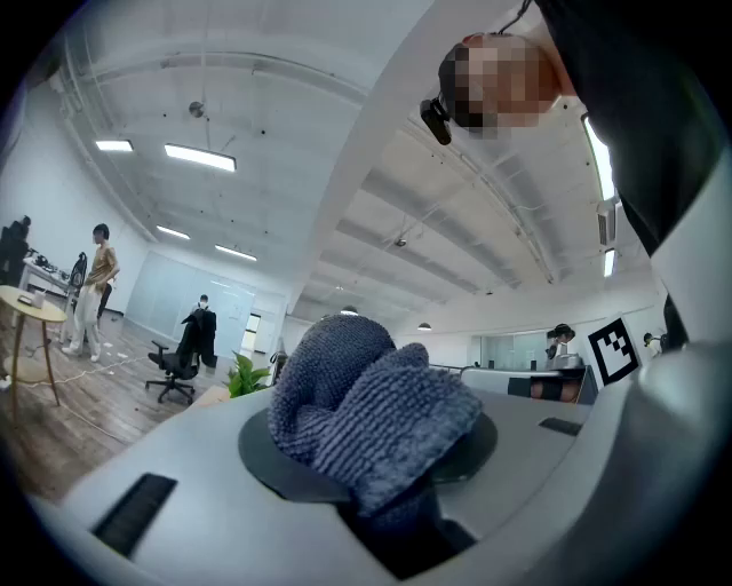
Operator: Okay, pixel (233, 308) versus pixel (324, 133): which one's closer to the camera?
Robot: pixel (324, 133)
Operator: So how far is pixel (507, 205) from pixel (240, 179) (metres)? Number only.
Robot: 4.59
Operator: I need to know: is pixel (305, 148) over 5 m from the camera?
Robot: nope
